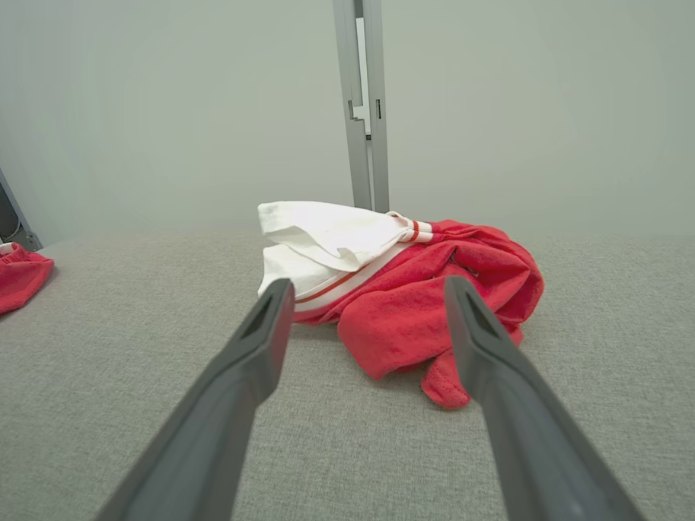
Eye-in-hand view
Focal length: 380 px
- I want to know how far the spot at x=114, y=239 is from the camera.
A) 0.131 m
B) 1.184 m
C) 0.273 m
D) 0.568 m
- D)
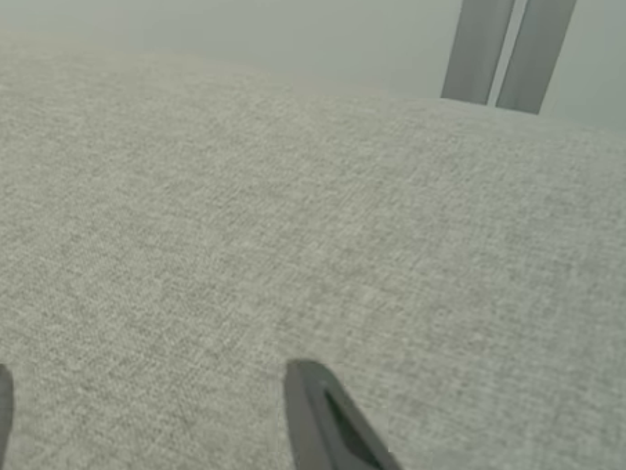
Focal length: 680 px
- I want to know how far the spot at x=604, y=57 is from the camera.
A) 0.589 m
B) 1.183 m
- A)
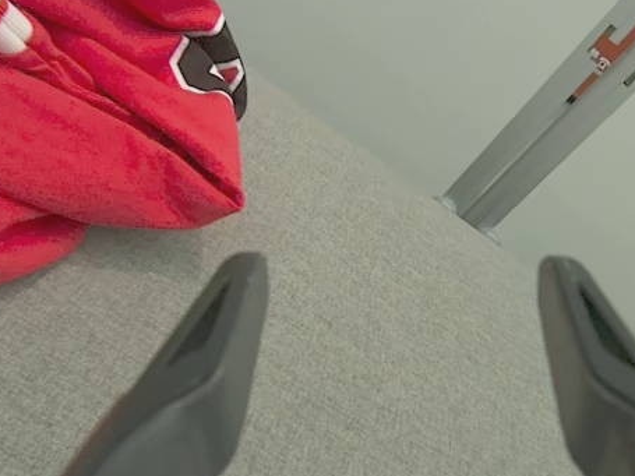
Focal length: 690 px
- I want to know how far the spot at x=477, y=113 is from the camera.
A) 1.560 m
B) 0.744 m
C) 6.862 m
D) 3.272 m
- B)
